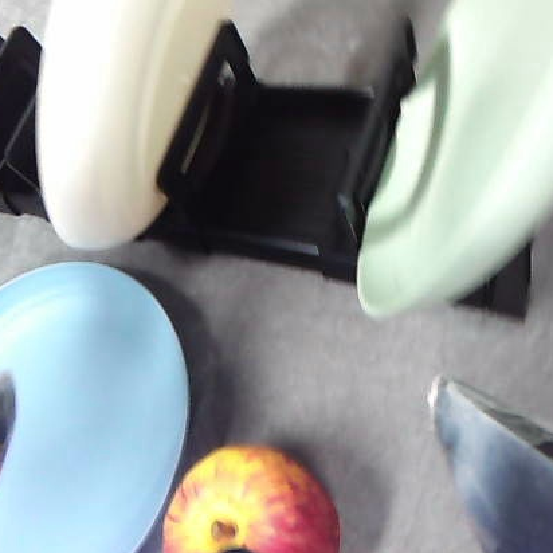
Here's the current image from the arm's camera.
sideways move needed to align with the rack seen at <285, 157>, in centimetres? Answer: Right by 3.6 cm
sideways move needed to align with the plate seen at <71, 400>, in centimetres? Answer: Left by 9.4 cm
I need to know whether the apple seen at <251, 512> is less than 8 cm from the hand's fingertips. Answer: No
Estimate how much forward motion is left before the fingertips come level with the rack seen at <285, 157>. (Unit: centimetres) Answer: About 26.0 cm
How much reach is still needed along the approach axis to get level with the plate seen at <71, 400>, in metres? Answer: About 0.200 m
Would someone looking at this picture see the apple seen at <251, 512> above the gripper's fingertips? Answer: No
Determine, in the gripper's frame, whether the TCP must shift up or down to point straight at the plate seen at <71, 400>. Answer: Down
